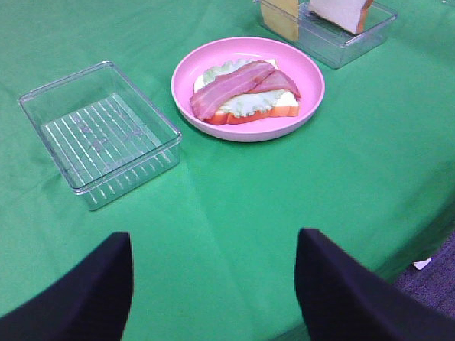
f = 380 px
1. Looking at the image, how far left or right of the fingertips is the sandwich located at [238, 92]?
Right 4.1cm.
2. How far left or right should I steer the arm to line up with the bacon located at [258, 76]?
Right 7.0cm.
